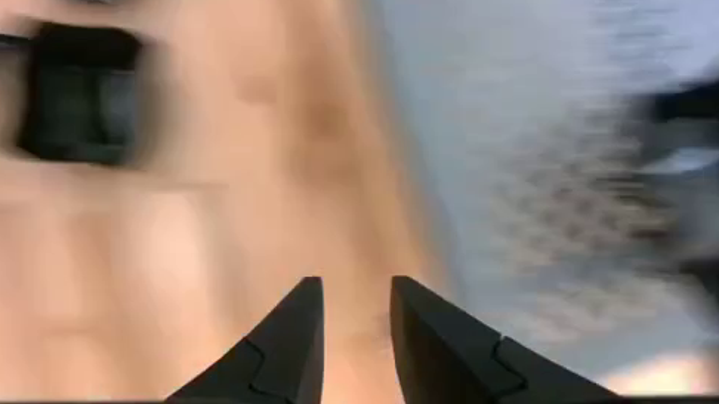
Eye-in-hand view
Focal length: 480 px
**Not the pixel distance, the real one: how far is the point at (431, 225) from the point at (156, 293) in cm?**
Roughly 19.3 cm in a straight line.

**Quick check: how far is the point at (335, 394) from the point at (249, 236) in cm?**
Roughly 12.2 cm.

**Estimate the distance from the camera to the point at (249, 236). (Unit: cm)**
Depth: 32.3 cm.

